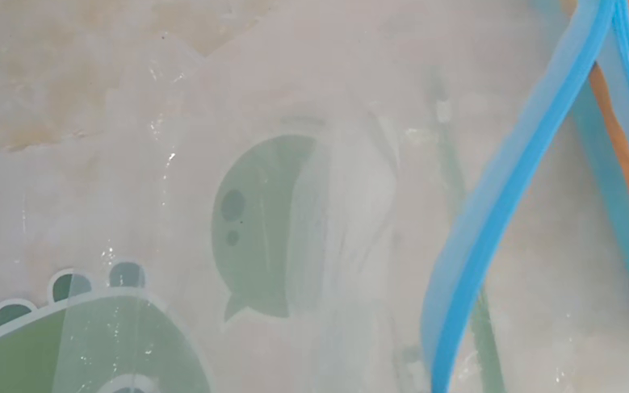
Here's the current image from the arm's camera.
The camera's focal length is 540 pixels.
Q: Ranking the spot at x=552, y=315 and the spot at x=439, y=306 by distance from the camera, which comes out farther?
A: spot at x=552, y=315
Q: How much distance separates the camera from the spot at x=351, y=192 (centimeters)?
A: 36.1
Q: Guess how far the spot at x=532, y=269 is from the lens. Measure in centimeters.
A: 33.1
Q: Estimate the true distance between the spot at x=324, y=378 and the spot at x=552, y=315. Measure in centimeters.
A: 14.4
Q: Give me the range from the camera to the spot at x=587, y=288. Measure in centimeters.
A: 32.2
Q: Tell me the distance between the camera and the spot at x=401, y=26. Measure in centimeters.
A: 36.9
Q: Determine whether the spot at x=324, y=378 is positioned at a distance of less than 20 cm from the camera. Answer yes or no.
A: No
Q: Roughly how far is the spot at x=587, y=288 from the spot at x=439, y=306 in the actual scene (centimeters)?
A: 27.3
